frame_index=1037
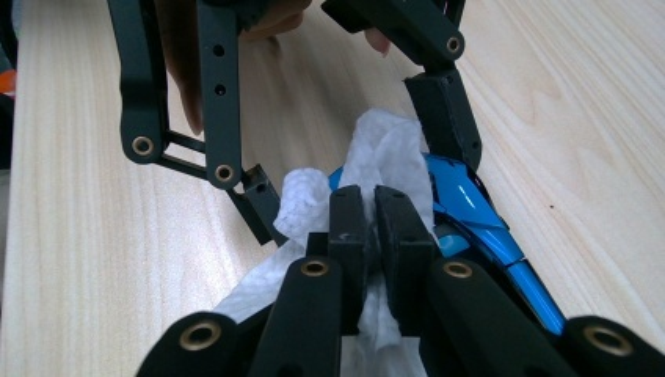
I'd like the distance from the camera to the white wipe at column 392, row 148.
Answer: Around 10 centimeters
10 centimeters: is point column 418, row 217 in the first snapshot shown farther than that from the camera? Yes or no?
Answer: No
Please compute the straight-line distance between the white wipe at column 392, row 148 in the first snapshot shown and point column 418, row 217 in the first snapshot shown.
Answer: Around 3 centimeters
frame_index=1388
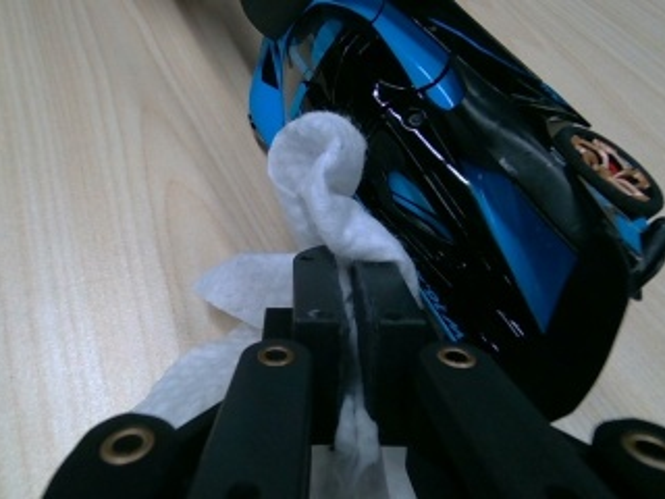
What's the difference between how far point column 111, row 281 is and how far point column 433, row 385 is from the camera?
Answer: Around 6 centimeters
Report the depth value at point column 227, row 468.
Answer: Around 5 centimeters
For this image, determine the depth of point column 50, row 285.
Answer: Around 12 centimeters
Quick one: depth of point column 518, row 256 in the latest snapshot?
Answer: Around 10 centimeters
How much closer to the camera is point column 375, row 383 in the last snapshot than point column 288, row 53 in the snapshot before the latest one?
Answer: 11 centimeters
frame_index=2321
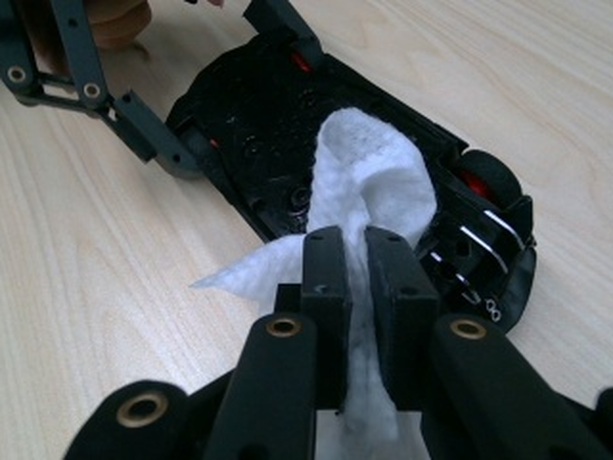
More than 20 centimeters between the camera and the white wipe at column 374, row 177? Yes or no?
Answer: No
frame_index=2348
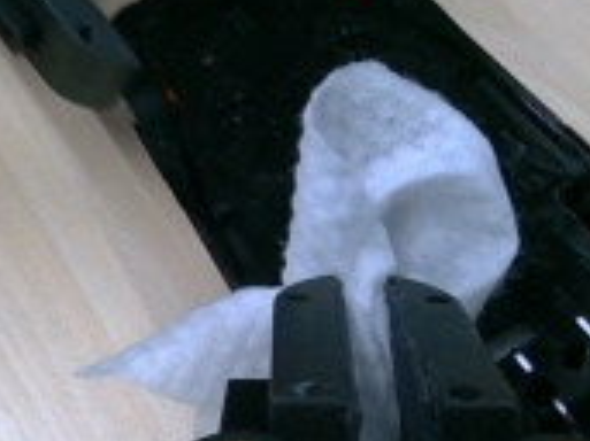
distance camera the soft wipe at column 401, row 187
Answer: Around 9 centimeters
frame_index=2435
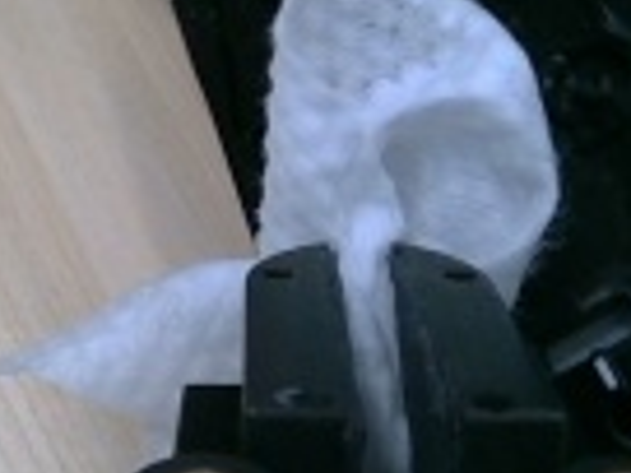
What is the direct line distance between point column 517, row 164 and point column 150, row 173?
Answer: Around 8 centimeters
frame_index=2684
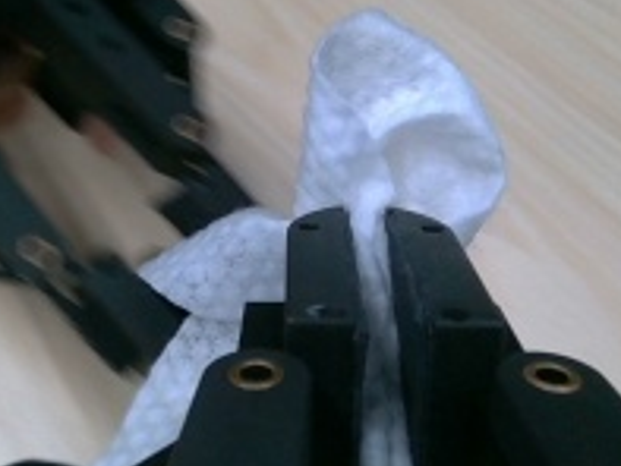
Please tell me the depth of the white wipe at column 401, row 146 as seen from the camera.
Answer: Around 15 centimeters
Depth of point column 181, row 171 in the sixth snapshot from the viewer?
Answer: Around 15 centimeters
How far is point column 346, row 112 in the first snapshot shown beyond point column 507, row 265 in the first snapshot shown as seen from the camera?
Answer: Around 5 centimeters
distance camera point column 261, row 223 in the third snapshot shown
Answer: Around 14 centimeters
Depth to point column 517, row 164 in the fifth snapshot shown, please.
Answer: Around 10 centimeters
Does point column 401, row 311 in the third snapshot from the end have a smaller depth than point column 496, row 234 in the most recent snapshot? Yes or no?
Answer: Yes
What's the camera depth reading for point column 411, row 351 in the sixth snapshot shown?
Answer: Around 8 centimeters
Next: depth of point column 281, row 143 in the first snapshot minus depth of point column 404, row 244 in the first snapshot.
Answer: Around 10 centimeters
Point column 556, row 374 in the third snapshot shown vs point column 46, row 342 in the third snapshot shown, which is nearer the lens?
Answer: Point column 556, row 374 in the third snapshot shown
